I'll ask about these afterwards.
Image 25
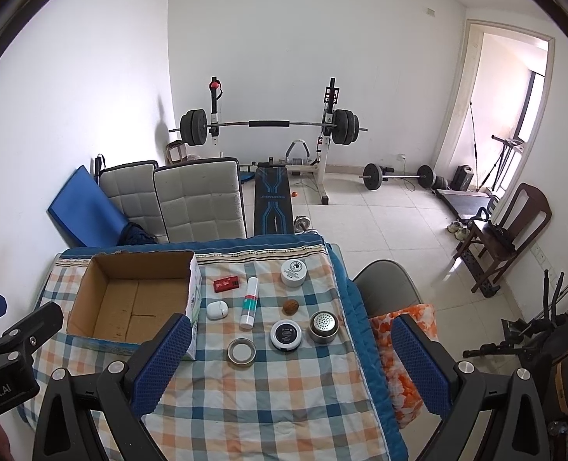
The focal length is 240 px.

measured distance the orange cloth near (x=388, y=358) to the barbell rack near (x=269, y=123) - 186 centimeters
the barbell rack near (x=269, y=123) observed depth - 185 centimeters
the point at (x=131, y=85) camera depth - 116 centimeters
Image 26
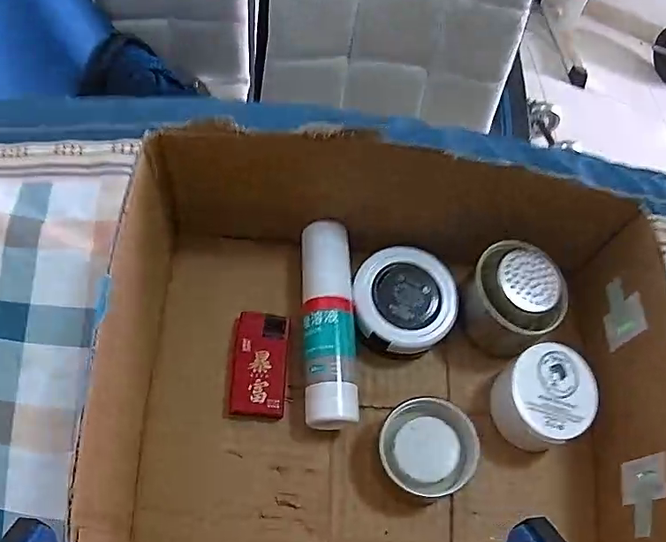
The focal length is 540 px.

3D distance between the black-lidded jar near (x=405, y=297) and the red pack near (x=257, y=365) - 11 centimeters
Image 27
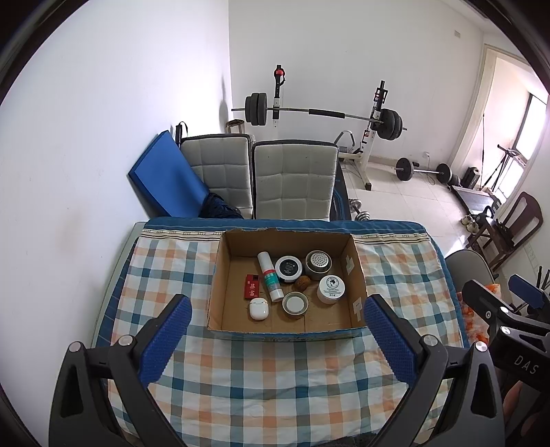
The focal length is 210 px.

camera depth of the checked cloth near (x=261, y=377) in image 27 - 39 centimeters
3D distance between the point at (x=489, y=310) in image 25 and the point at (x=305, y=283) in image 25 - 180 centimeters
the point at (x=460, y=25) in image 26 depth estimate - 74 centimeters
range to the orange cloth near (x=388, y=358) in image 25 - 48 centimeters
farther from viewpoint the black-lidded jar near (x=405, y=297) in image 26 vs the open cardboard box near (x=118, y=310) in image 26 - the black-lidded jar
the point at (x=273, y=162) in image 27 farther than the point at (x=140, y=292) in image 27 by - 41 centimeters
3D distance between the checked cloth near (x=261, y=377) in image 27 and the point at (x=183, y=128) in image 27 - 110 centimeters
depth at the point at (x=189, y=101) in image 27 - 101 centimeters
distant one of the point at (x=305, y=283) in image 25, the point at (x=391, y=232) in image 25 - the point at (x=391, y=232) in image 25
